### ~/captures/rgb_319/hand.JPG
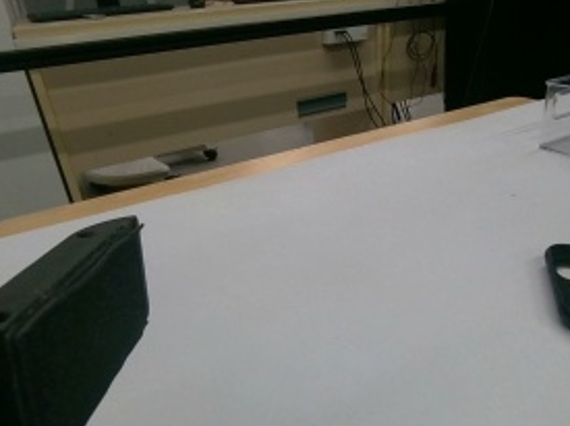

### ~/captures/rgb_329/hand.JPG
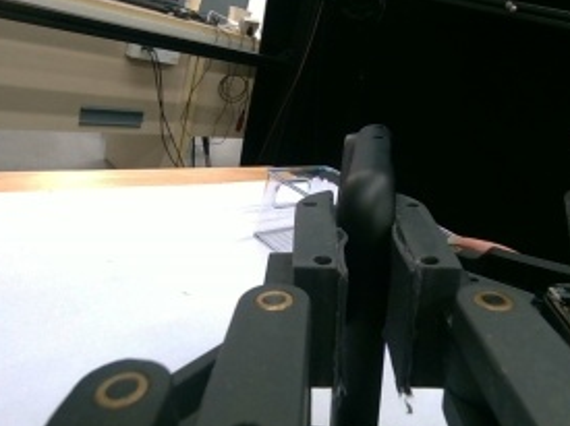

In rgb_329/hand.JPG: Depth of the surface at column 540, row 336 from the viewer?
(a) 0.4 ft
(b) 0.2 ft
b
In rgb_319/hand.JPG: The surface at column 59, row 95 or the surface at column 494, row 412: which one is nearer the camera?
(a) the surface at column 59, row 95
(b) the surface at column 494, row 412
b
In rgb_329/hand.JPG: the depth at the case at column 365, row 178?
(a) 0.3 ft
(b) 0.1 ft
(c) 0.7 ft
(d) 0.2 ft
a
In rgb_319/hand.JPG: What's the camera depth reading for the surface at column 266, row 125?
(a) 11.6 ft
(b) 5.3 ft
b
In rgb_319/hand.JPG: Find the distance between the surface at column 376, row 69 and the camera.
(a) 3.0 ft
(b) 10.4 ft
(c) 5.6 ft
c
